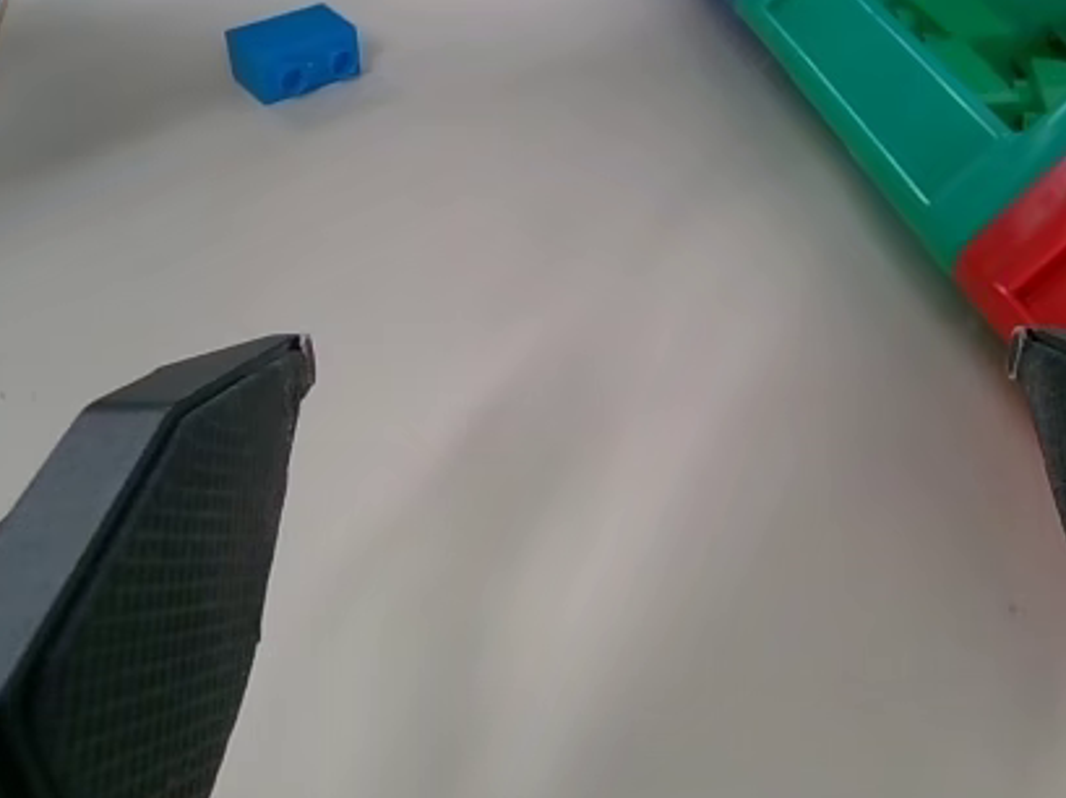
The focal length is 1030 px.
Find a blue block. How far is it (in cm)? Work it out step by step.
Position in the image: (282, 58)
Edges: (232, 71), (355, 37)
Apparent size = sqrt((355 - 232)^2 + (71 - 37)^2) = 128 px
Physical size: about 3.4 cm
Distance from the camera = focal length * physical size / apparent size = 1030 * 3.4 / 128 = 27.4 cm
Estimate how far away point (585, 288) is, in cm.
22.6
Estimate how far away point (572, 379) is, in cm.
20.5
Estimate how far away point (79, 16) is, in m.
0.308
